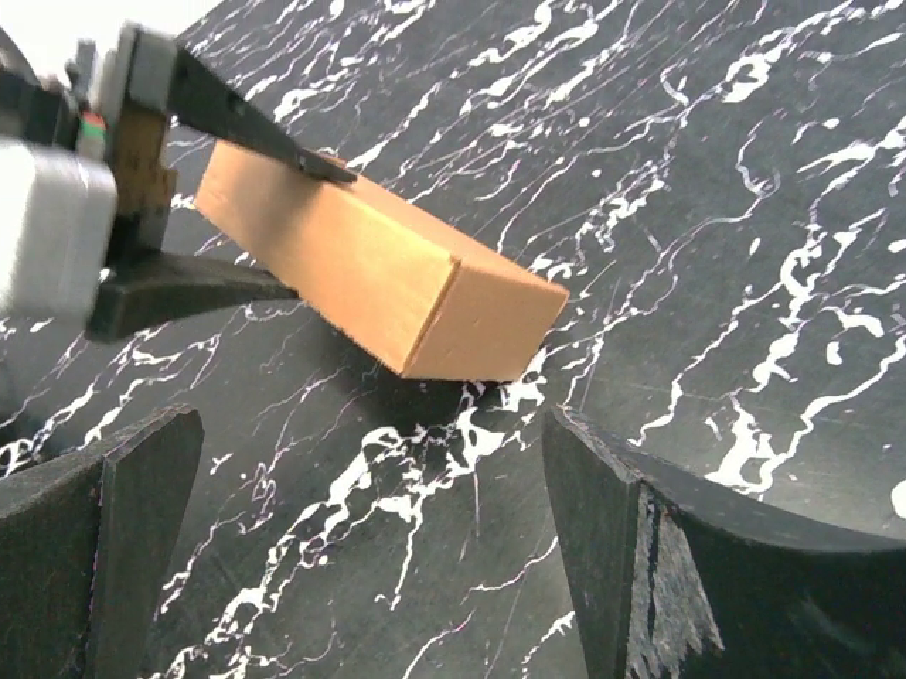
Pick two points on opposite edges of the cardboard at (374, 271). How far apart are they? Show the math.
True size ~ 19.4 cm
Opposite edges: (203, 177), (530, 358)
Size in the image = sqrt((530 - 203)**2 + (358 - 177)**2) = 374 px
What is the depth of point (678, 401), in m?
0.28
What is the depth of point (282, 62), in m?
0.57
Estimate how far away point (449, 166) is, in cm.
41.9
